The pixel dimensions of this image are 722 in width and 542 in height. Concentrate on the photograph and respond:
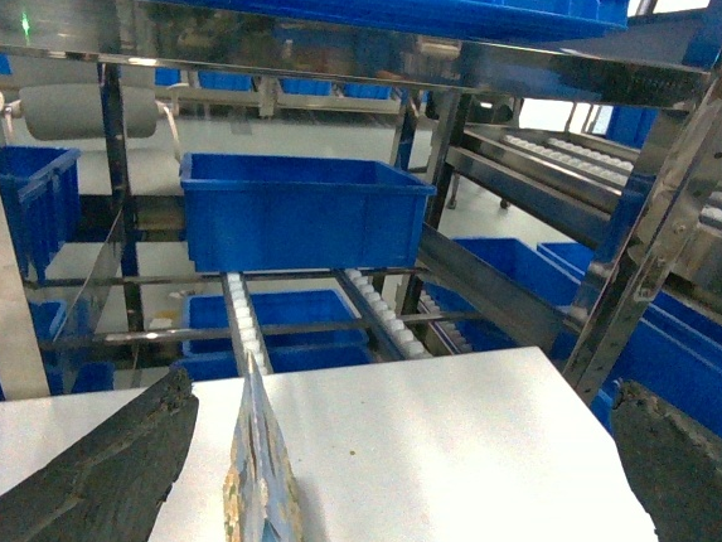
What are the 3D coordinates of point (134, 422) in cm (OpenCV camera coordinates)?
(-3.6, 2.4, 7.9)

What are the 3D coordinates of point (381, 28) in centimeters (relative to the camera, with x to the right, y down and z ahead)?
(1.6, -18.8, 39.0)

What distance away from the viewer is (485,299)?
93.0 centimetres

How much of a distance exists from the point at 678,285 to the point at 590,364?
0.17 metres

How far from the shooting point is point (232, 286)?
34.02 inches

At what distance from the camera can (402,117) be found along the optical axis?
1162mm

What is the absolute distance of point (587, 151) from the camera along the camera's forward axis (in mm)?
1303

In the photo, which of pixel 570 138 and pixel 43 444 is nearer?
pixel 43 444

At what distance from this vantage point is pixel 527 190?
93.8 centimetres

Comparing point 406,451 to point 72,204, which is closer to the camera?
point 406,451

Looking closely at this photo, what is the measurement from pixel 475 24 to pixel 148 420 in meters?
0.42

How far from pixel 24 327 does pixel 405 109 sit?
921 mm

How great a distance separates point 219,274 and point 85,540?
2.955 ft

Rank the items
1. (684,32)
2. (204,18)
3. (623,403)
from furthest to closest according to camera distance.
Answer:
1. (684,32)
2. (204,18)
3. (623,403)

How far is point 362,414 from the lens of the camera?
0.51 metres

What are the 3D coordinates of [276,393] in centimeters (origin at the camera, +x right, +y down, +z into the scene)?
(-8.6, 12.6, 51.3)

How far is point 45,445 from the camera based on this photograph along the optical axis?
0.42 metres

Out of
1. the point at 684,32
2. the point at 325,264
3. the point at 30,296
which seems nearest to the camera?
the point at 30,296

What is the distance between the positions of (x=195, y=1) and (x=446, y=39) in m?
0.19

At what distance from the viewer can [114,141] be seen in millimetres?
1003

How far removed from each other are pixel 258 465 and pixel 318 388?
0.25 m

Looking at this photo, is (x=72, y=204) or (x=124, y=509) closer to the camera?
(x=124, y=509)

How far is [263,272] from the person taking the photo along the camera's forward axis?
1.03m
